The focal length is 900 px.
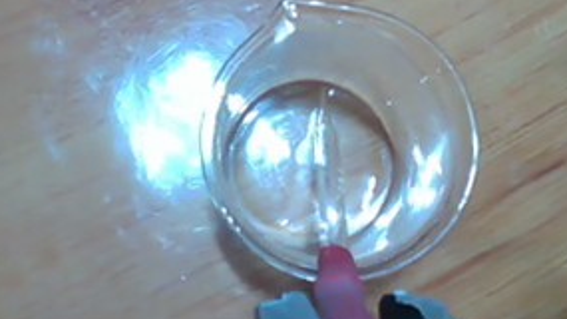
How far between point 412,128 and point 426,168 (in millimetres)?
15

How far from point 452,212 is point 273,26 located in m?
0.09

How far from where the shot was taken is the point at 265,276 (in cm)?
31.9

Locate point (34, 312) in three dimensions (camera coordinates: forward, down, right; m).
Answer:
(0.311, 0.053, -0.087)

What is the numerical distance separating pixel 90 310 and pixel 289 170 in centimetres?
8.6

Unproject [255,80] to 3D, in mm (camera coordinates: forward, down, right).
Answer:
(323, -28, -10)

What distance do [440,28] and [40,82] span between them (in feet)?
0.48

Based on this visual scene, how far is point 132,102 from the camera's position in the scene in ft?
1.05

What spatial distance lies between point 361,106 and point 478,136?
0.138 feet

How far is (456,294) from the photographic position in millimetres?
323

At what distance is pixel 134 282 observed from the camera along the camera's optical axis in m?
0.32

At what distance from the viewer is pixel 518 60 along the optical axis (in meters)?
0.33

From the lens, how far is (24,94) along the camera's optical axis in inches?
12.50

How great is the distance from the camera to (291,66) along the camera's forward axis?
0.32 metres

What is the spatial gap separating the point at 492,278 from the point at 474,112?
58 millimetres

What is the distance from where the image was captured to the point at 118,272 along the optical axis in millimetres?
315

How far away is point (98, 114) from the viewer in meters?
0.32

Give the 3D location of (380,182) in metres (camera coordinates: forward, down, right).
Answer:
(0.325, 0.008, 0.034)
